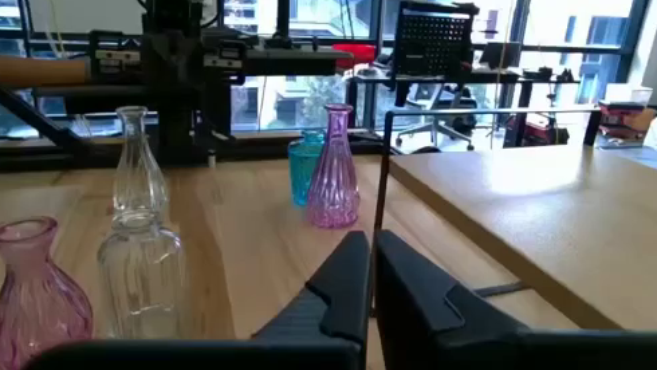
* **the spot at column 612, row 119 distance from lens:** 15.1 ft
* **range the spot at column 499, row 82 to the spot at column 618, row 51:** 8.7 ft
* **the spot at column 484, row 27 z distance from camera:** 12.9 ft
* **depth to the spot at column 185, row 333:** 1.2 ft
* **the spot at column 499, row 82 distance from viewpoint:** 9.1 ft
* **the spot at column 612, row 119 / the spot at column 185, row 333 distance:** 17.5 ft
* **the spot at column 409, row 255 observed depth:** 0.3 ft
